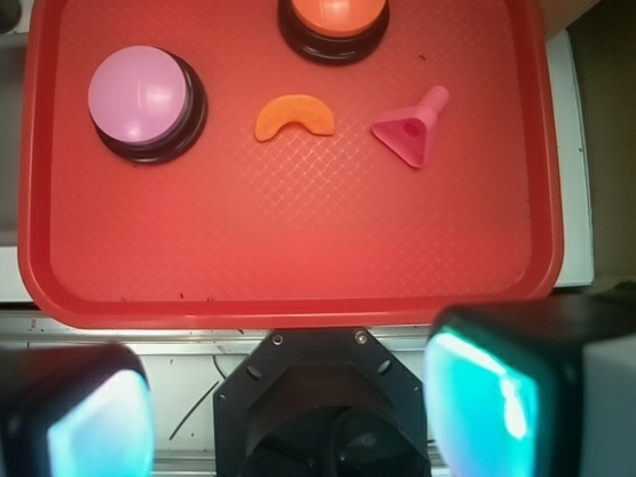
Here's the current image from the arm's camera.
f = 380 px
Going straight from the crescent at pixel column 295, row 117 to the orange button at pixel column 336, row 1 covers 0.087 m.
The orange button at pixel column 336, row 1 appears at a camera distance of 0.264 m.
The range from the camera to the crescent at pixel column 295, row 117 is 0.279 m.
